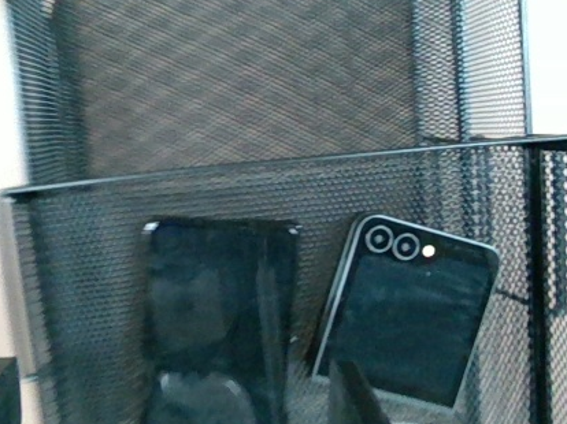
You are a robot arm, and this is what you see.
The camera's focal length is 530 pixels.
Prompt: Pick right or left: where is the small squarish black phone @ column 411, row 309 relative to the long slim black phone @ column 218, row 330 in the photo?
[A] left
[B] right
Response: B

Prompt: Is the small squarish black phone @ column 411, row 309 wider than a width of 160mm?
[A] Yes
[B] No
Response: B

